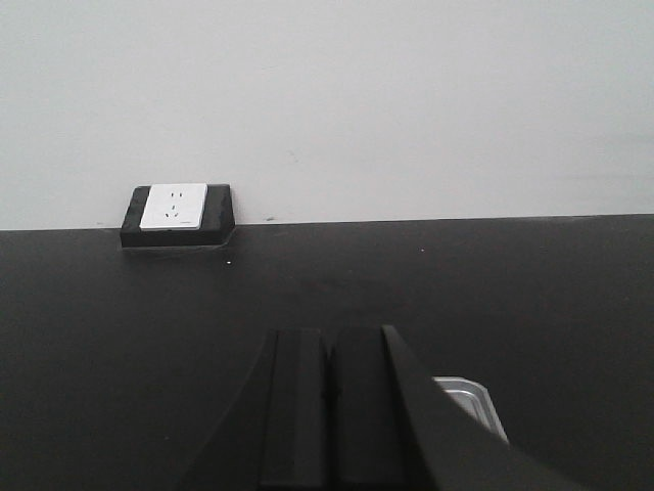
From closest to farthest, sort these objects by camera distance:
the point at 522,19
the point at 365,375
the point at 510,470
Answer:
1. the point at 510,470
2. the point at 365,375
3. the point at 522,19

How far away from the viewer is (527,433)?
353 mm

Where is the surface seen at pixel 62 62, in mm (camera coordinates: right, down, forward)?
(-366, -231, 711)

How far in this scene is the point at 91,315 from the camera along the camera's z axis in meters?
0.543

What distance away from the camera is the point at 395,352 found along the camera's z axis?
0.335ft

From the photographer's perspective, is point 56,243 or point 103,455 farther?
point 56,243

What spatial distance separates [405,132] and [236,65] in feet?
0.834

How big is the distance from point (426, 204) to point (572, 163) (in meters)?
0.214

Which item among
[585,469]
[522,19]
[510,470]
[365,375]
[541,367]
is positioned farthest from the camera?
[522,19]

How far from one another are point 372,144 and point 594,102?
30.5 centimetres

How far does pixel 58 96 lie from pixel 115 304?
33.8 centimetres

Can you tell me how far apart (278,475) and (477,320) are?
1.512ft

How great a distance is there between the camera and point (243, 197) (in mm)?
774

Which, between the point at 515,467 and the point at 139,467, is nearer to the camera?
the point at 515,467

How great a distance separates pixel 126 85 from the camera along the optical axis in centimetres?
70.8

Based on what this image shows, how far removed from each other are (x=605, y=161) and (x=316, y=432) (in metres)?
0.754

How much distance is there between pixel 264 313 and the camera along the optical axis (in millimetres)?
535

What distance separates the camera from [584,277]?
57.4 centimetres

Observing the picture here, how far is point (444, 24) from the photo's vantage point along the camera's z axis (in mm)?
673

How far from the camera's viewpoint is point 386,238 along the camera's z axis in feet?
2.387

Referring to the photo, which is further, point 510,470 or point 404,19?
point 404,19

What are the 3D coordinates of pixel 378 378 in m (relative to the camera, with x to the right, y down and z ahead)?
(0.010, 0.028, 0.096)

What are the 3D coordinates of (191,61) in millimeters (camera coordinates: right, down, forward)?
(-181, -226, 689)
